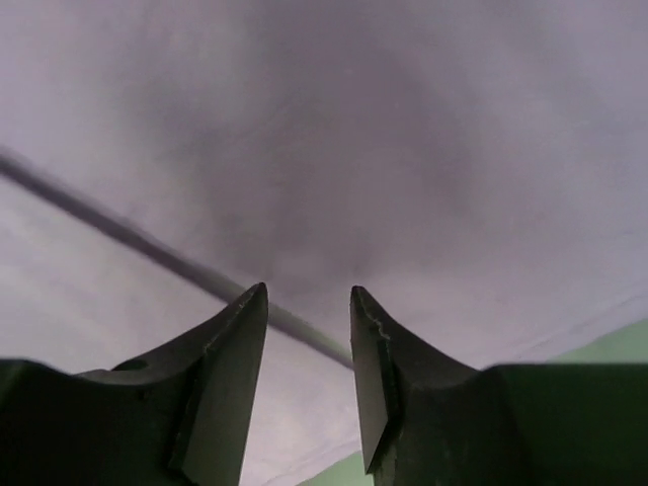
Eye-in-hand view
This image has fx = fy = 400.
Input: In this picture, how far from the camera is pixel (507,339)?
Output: 19.5 centimeters
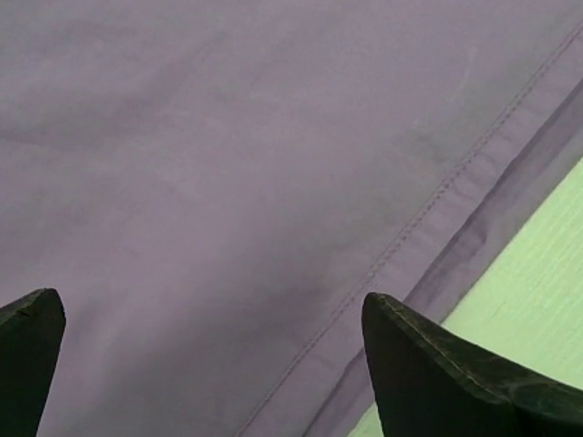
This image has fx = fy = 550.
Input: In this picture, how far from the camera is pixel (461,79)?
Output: 19.5 centimeters
